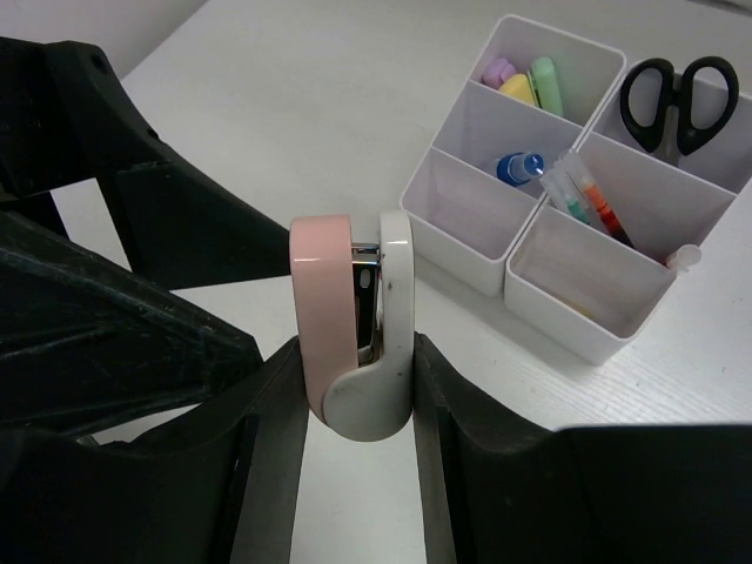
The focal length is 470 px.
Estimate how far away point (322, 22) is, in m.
0.571
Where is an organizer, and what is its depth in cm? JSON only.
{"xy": [581, 287], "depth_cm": 36.0}
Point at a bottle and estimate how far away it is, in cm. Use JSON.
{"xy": [515, 169], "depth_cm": 31.0}
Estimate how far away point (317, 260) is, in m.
0.116
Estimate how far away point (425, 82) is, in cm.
49.9
